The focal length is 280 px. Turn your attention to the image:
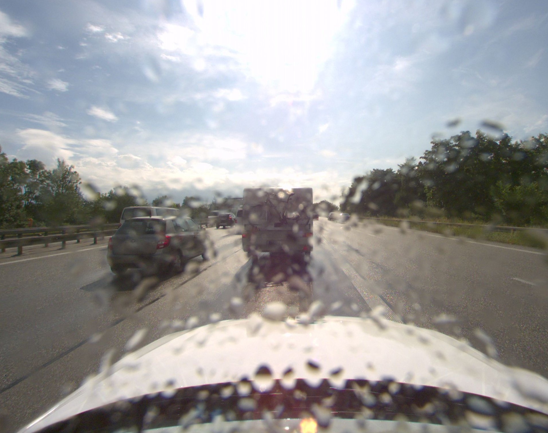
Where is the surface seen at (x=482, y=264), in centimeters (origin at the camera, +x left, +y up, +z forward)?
(-597, -134, 740)

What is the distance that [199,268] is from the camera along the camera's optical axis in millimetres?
8010

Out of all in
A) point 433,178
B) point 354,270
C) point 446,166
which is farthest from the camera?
point 433,178

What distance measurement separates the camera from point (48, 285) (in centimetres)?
665

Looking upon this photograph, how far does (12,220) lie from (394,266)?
45025 mm

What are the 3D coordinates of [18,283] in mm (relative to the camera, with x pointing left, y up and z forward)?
(5744, -1491, 6901)

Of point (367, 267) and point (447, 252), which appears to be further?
point (447, 252)

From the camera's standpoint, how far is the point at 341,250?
11.1 metres

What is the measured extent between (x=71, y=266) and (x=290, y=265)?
6.68 meters

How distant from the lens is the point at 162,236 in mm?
6856

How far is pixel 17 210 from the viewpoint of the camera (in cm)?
4068

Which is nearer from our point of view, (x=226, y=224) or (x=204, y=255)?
(x=204, y=255)

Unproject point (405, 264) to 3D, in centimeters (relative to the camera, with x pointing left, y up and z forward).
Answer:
(-385, -138, 776)

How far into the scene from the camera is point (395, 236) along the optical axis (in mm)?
16484

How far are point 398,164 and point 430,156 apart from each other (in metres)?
16.2

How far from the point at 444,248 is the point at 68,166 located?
2139 inches

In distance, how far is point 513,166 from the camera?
21127mm

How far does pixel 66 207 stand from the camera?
47.9m

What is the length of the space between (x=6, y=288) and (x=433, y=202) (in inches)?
1182

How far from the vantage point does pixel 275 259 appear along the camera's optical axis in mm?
8604

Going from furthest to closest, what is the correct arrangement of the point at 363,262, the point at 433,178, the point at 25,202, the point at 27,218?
the point at 25,202
the point at 27,218
the point at 433,178
the point at 363,262

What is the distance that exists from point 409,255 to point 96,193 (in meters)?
75.6

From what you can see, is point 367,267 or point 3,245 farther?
point 3,245
